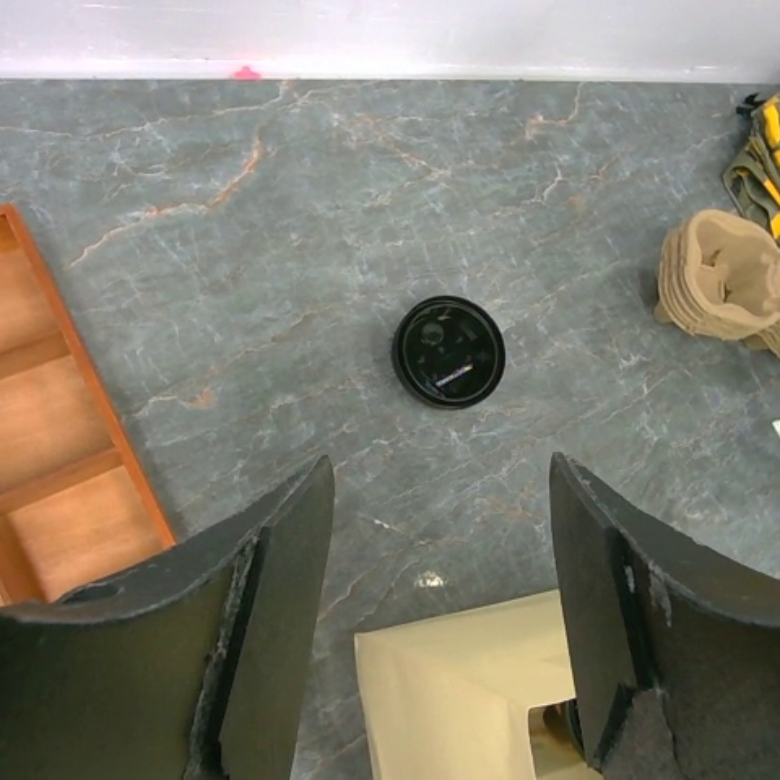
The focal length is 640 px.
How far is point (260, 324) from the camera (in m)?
0.48
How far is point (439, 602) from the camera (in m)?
0.48
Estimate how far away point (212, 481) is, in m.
0.45
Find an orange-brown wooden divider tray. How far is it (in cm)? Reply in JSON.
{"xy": [59, 512], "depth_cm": 40.6}
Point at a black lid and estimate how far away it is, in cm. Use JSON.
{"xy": [449, 350], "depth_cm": 51.3}
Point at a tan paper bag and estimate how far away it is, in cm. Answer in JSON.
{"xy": [457, 686], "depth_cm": 25.8}
